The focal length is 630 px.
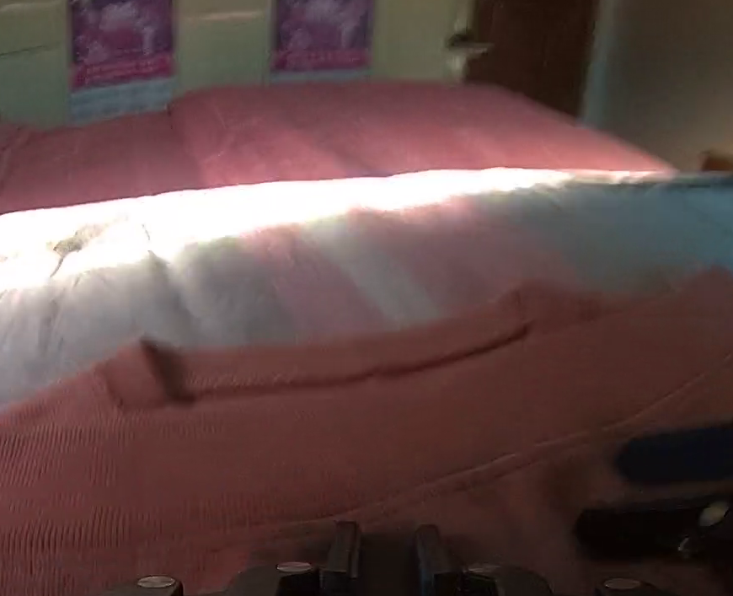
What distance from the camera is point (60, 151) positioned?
1357 millimetres

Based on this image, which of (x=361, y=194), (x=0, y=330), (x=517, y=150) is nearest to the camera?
(x=0, y=330)

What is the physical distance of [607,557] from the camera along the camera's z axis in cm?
15.4

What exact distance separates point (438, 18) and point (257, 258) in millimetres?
2477

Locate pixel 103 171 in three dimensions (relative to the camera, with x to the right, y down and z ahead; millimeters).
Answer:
(-532, -269, 1198)

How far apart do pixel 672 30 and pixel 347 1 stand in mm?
1762

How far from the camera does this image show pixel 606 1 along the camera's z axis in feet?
10.330

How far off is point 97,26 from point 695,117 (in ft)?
8.957

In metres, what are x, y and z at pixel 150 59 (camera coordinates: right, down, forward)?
(-0.770, -0.875, 2.077)

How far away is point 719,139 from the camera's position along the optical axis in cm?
271.7

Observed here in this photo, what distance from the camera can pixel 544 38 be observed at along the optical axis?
314.5 cm

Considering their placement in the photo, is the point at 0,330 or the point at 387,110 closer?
the point at 0,330

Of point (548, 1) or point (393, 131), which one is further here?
point (548, 1)

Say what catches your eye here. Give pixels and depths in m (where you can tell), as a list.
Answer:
- pink spread (370,134): 1.258 m
- pink ribbed sweater (302,437)

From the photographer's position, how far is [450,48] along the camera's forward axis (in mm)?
2662

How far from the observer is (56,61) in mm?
1923

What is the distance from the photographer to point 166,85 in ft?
7.044

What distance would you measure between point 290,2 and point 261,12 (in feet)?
0.375
